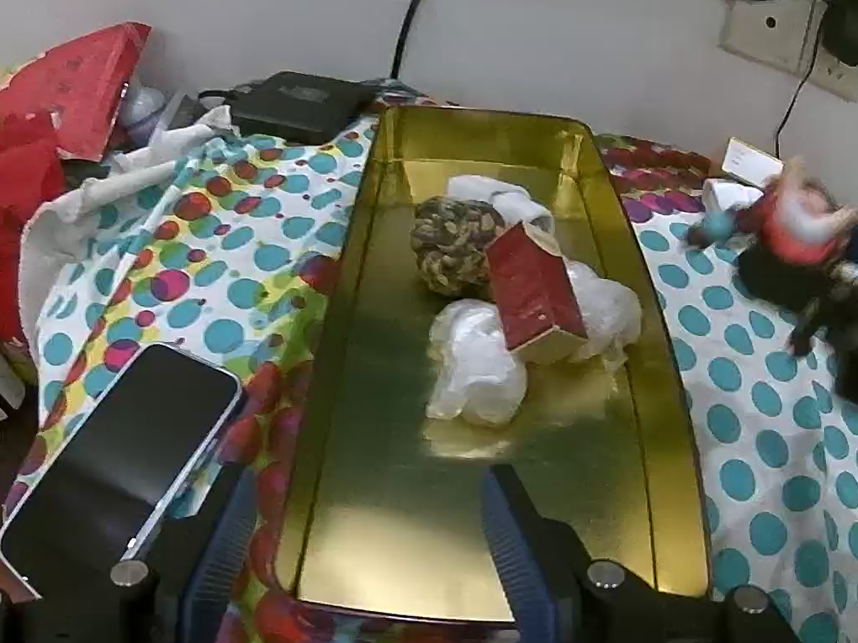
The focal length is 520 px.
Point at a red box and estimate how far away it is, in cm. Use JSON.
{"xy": [532, 292], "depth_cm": 22.6}
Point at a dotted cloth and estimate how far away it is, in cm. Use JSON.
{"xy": [797, 469], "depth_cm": 21.0}
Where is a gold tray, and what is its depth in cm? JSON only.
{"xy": [670, 427], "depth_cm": 19.6}
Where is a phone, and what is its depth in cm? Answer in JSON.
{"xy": [124, 452], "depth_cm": 23.5}
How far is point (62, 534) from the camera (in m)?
0.21
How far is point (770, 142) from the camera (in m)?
0.38
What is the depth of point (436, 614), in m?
0.19
